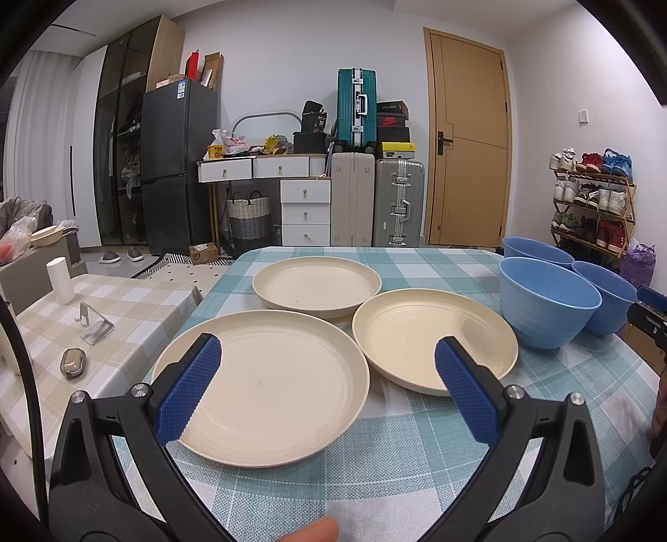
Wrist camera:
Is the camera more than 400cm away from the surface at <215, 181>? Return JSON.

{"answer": false}

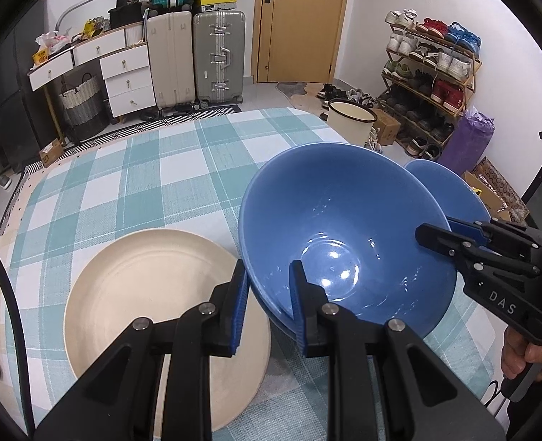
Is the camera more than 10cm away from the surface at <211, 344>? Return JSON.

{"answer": false}

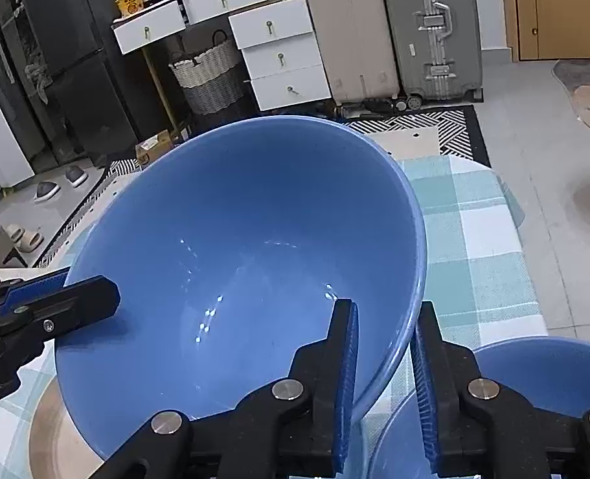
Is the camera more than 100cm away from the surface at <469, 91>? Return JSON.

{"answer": true}

